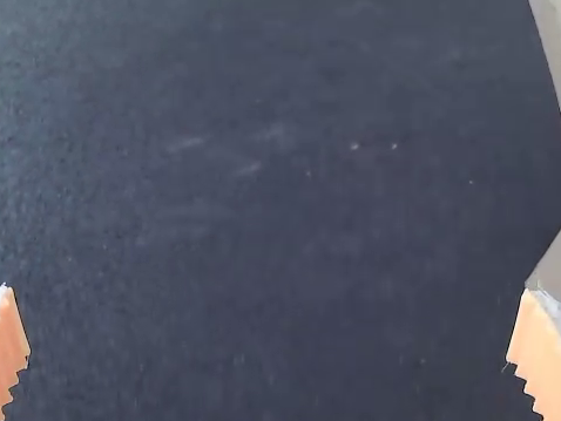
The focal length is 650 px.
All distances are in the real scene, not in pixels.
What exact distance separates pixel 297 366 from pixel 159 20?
0.295m

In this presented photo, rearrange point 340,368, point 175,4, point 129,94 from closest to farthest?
point 340,368
point 129,94
point 175,4

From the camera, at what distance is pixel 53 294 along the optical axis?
37.9cm

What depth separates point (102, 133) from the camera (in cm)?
43.8

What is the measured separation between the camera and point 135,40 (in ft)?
1.581

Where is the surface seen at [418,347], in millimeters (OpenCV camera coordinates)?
(79, 79, 357)

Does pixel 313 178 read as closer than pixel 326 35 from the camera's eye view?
Yes

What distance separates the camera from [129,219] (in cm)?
40.3

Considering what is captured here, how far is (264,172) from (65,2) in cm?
25.4

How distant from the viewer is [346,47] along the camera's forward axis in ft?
1.538

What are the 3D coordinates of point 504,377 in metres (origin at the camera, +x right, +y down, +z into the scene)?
(0.130, 0.097, 0.345)

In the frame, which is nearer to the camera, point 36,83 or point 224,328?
point 224,328

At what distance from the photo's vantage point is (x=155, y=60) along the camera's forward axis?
47.0 centimetres

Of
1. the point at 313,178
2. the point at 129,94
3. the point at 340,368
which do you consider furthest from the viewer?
the point at 129,94

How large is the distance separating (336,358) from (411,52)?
0.239 m

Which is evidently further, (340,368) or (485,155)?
(485,155)

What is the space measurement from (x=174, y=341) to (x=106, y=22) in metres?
0.276

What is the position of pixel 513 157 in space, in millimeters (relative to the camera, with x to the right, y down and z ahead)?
(159, -36, 417)

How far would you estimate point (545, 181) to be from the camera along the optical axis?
0.407 meters

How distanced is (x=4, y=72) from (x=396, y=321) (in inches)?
14.10

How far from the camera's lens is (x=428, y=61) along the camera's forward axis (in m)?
0.460

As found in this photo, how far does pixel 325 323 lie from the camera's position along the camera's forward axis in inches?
14.41

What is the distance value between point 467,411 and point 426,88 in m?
0.229
